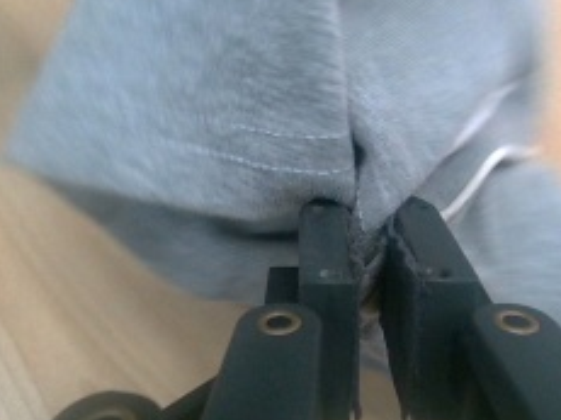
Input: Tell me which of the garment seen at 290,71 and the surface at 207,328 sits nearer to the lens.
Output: the garment seen at 290,71
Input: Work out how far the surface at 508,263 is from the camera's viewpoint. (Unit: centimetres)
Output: ~15.2 cm
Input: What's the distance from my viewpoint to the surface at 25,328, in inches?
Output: ~6.9 in
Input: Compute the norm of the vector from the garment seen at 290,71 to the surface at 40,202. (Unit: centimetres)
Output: ~13.4 cm
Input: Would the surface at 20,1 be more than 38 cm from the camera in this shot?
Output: no
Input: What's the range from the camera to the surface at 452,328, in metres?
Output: ~0.076 m
